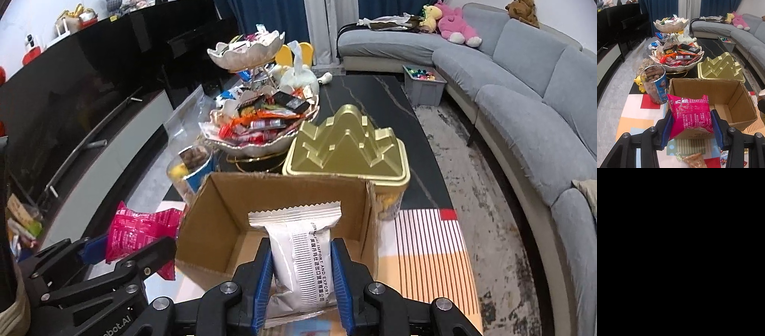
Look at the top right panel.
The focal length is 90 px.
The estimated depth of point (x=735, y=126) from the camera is 18.3 centimetres.
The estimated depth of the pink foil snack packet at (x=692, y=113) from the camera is 9.2 centimetres.
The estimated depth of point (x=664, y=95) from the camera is 36.7 centimetres.
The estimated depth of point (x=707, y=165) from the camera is 21.7 centimetres.
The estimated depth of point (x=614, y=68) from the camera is 132.6 centimetres.
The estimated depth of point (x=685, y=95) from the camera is 32.8 centimetres.
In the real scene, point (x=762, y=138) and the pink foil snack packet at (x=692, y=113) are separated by 7.3 centimetres, point to point.
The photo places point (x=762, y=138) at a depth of 4.6 centimetres.
